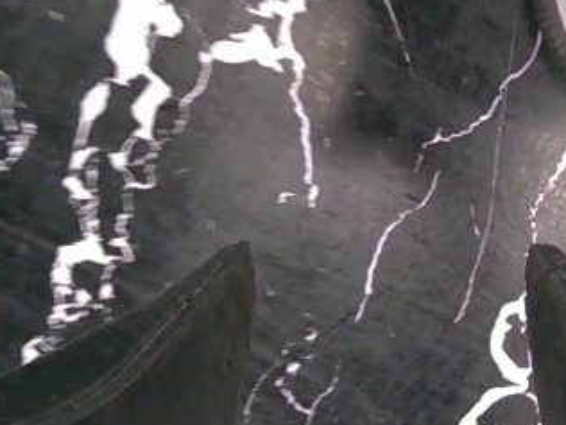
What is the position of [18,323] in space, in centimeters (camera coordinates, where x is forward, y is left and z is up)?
(26.5, 8.3, -3.5)

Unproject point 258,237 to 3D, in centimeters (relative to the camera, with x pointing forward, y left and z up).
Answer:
(23.2, 0.6, -0.7)

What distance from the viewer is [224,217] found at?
232 millimetres

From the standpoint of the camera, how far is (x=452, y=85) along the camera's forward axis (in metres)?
0.200

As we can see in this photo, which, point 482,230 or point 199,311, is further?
point 482,230

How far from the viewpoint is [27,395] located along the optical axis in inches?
3.23

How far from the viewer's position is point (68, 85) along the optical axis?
22.6 cm

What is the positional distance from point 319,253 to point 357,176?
1.07 inches

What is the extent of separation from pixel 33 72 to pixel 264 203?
0.242 feet

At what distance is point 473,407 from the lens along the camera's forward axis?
240mm

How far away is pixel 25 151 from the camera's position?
23.8 cm

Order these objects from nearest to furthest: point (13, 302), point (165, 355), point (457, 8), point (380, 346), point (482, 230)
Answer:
point (165, 355)
point (457, 8)
point (482, 230)
point (380, 346)
point (13, 302)

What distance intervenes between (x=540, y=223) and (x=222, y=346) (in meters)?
0.119

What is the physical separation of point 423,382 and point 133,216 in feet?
0.332

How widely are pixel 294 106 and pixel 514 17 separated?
0.209ft

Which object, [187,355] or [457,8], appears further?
[457,8]

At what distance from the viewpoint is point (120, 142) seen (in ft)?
0.753

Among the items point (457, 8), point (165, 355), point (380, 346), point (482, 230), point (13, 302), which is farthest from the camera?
point (13, 302)

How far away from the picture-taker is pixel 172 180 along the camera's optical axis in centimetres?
23.1

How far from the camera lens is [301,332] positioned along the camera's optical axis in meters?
0.243

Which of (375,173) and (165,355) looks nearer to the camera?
(165,355)

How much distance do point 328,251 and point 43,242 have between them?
88 mm

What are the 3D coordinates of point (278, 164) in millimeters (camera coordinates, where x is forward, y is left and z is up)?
(221, 0, 14)
